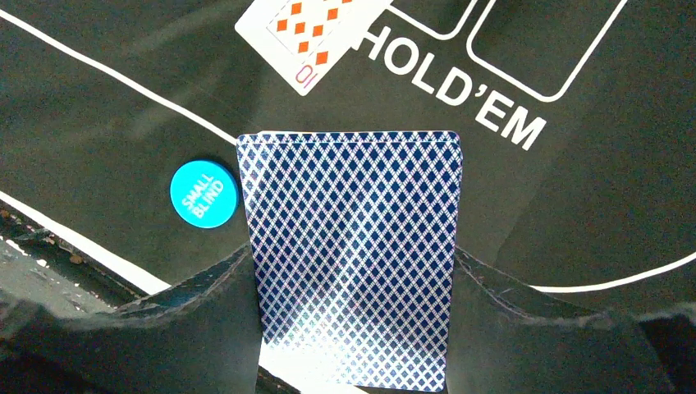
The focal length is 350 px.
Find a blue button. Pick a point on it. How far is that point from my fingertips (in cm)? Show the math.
Where the fingertips would meet: at (349, 240), depth ≈ 14.9 cm
Blue button: at (203, 192), depth ≈ 25.6 cm
Forward = object depth - fingertip depth = 25.6 - 14.9 = 10.7 cm
Right of the fingertips ≈ -10.6 cm
Down from the fingertips ≈ -2.1 cm
Total distance = √(forward² + right² + down²) = √(10.7² + (-10.6)² + (-2.1)²) = 15.2 cm
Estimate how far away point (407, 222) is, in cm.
10.2
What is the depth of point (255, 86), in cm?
24.1
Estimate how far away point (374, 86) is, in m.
0.23
